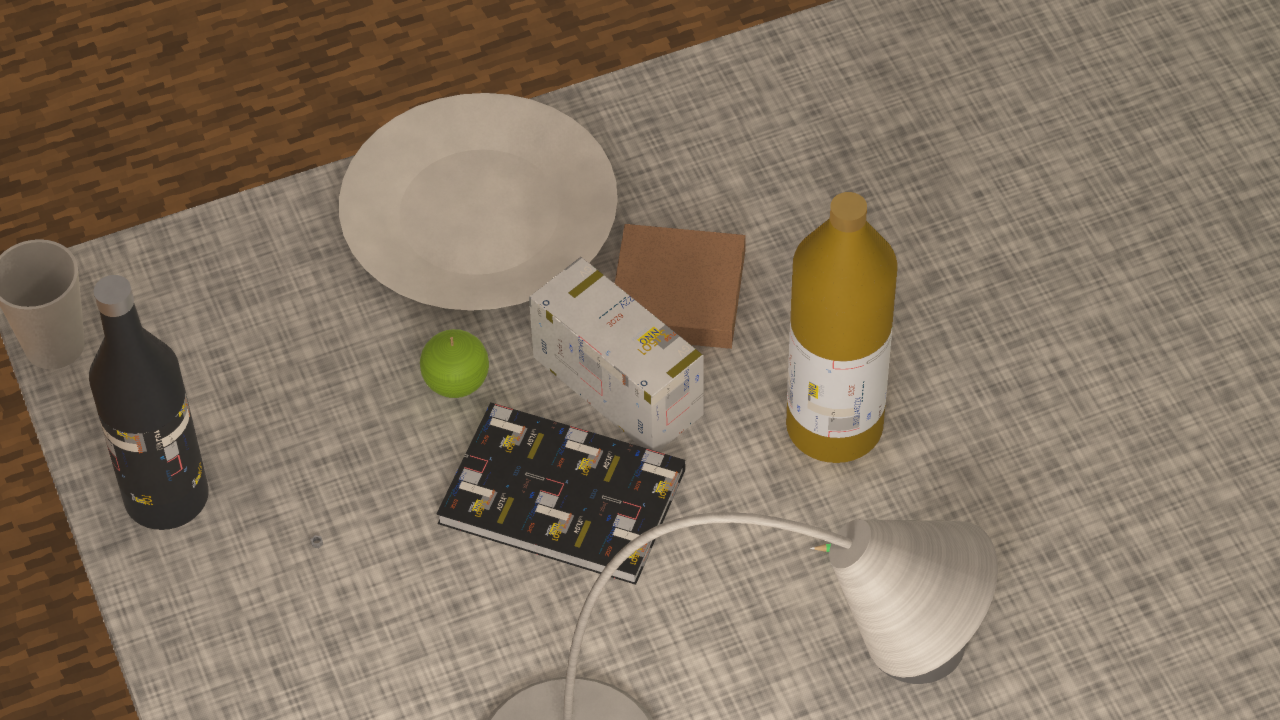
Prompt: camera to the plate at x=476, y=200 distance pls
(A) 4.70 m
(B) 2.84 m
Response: B

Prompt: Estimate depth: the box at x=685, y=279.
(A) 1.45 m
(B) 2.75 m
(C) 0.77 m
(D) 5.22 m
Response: B

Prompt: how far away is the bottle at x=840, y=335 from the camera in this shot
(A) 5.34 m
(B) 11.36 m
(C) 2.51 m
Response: C

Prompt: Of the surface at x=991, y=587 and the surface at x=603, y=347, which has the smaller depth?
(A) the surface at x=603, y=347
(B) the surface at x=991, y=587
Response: B

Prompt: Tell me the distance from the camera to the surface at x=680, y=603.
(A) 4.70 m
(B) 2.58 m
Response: B

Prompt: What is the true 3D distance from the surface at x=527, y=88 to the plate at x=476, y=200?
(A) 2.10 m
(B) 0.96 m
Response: B

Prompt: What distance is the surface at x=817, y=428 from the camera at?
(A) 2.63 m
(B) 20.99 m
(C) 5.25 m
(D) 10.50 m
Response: A

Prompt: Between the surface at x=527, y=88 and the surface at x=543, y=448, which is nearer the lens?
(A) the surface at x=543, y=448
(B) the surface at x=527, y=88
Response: A

